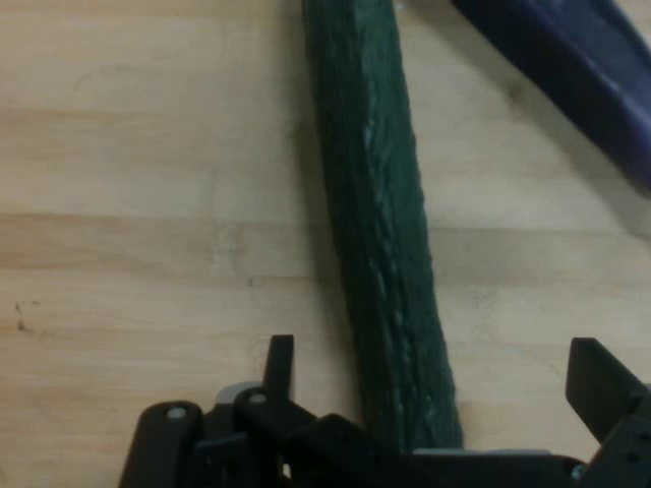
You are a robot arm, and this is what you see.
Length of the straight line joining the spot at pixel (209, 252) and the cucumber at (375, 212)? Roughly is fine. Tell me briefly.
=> 3 inches or so.
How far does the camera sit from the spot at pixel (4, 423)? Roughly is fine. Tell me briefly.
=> Close to 10 inches.
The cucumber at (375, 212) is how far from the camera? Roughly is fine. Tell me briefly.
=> Close to 9 inches.
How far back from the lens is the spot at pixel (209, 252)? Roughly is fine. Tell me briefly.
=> About 10 inches.
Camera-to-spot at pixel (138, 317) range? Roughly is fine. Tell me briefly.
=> About 10 inches.
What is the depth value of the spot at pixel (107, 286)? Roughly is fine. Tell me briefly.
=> Maybe 10 inches.
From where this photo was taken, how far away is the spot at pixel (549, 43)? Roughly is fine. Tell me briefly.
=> 9 inches from the camera.
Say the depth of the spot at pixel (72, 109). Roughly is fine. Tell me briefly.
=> The camera is 11 inches from the spot at pixel (72, 109).
